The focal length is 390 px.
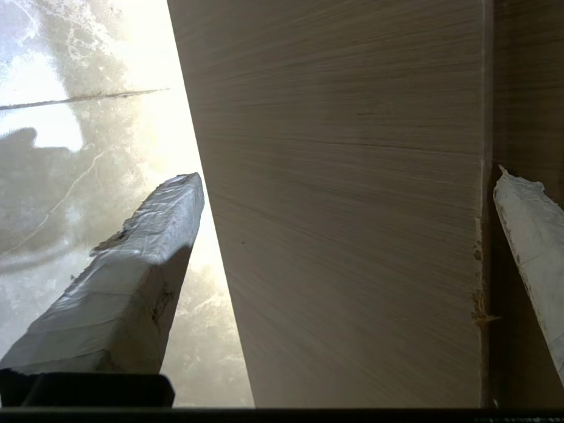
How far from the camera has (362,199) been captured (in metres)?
0.170

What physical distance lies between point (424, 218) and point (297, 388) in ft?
0.640

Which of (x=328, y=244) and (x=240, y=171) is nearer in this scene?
(x=328, y=244)

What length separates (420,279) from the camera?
15.4 centimetres

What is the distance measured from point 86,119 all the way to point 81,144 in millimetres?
31

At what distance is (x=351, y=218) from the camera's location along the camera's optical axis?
0.179 m

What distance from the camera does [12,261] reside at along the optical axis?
48.5cm

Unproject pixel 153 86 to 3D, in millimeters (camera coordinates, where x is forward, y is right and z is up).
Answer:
(532, -169, 166)

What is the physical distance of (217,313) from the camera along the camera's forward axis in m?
0.639

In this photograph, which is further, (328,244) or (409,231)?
(328,244)

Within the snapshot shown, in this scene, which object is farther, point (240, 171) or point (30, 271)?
point (30, 271)

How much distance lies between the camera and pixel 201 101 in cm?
28.6

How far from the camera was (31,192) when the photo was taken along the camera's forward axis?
1.587 feet

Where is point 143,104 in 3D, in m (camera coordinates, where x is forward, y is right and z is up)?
(0.530, -0.180, 0.140)

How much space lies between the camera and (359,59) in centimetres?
14.9

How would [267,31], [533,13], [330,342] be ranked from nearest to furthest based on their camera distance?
[533,13]
[267,31]
[330,342]

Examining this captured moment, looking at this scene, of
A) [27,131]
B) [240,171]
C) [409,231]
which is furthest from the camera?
[27,131]

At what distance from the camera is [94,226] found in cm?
52.4

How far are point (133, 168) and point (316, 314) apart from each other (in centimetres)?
39.3

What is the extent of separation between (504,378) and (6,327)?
54.6 cm

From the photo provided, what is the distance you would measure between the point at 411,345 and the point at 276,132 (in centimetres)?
12.6

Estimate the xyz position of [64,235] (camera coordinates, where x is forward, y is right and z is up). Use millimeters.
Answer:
(509, -268, -29)

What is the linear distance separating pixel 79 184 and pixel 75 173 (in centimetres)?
1.4
